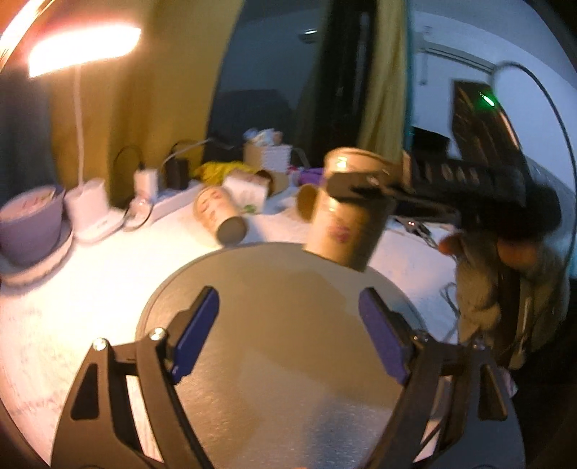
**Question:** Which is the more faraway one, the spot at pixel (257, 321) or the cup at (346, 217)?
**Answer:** The spot at pixel (257, 321).

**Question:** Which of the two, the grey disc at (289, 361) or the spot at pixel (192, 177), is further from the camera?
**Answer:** The spot at pixel (192, 177).

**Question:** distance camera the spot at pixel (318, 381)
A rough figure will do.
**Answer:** ~0.15 m.

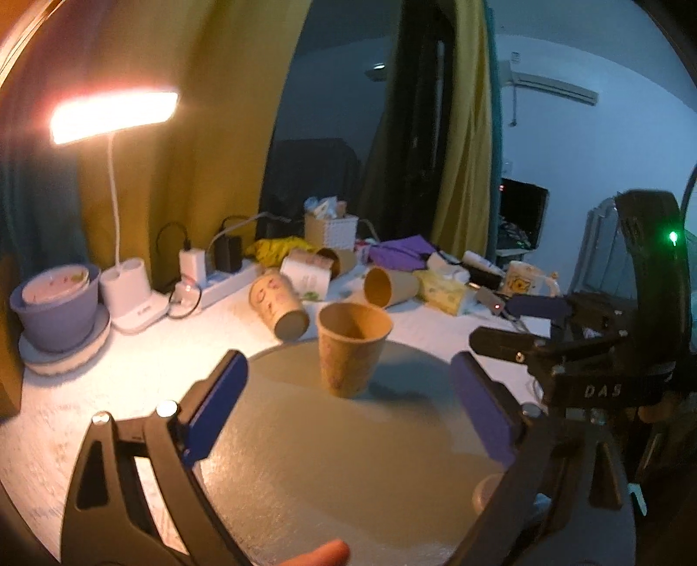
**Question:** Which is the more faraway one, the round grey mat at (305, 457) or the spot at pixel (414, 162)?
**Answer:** The spot at pixel (414, 162).

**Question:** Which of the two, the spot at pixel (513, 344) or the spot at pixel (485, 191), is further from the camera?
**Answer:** The spot at pixel (485, 191).

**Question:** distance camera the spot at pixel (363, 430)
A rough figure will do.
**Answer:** ~0.23 m.

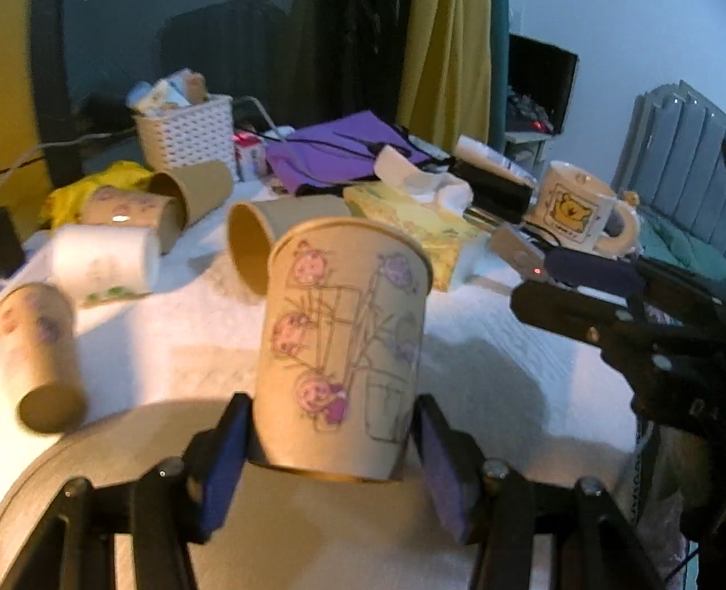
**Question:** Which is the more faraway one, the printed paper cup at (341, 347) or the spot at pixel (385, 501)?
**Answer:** The spot at pixel (385, 501).

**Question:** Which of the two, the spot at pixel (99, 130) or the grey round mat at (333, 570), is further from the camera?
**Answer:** The spot at pixel (99, 130).

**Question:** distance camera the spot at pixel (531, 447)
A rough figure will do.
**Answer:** ~0.18 m.

